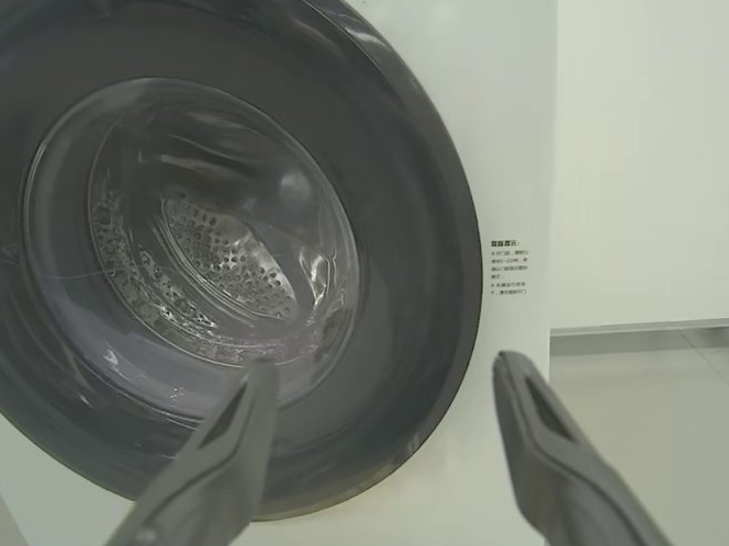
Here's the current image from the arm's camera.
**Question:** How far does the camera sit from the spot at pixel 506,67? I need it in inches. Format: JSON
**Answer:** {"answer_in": 14.6}

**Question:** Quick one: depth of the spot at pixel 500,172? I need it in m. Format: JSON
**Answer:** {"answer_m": 0.395}

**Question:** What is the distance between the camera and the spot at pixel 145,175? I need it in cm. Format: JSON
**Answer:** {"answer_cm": 46.0}

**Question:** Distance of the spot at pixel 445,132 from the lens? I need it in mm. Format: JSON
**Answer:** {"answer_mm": 353}

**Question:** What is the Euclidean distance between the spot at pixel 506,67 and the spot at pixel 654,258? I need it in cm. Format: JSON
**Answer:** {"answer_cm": 83.4}

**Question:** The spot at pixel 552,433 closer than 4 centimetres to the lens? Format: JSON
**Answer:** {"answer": false}

